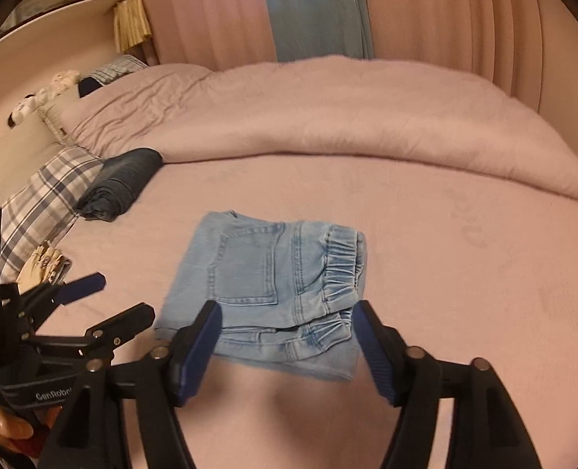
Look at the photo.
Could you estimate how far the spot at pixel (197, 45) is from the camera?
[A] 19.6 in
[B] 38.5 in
[B] 38.5 in
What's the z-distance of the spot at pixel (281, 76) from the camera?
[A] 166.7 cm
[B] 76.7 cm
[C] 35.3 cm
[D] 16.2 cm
[B] 76.7 cm
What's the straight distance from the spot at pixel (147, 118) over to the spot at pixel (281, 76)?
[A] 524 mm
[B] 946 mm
[A] 524 mm
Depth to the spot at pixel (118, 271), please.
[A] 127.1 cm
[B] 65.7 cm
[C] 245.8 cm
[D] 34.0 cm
[D] 34.0 cm
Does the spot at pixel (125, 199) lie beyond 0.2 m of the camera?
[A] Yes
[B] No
[A] Yes
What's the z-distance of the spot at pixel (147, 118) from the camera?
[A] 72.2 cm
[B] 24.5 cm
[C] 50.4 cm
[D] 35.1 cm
[A] 72.2 cm
